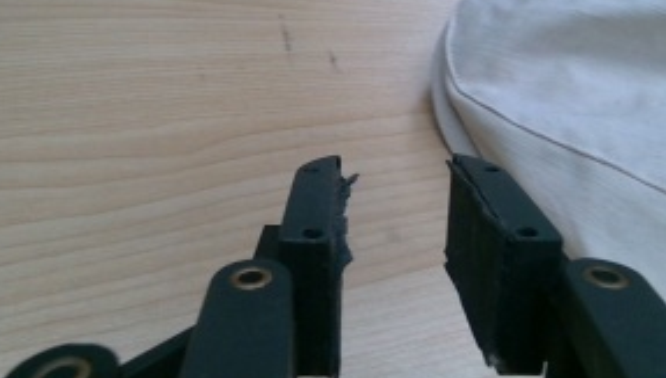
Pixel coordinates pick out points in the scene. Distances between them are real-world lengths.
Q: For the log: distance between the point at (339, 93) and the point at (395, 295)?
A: Approx. 10.0 centimeters
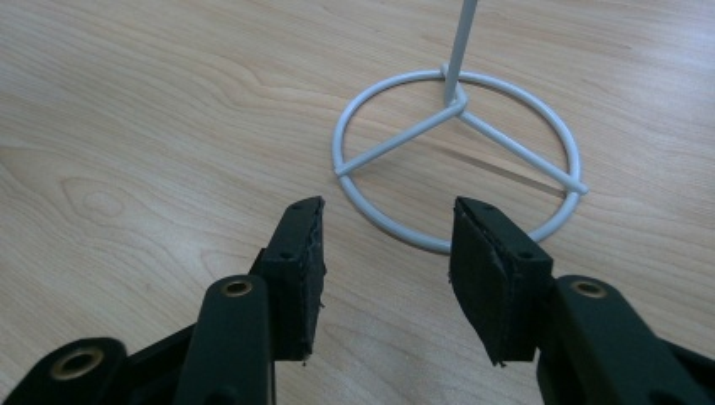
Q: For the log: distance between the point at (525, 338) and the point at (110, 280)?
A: Approx. 16.9 centimeters
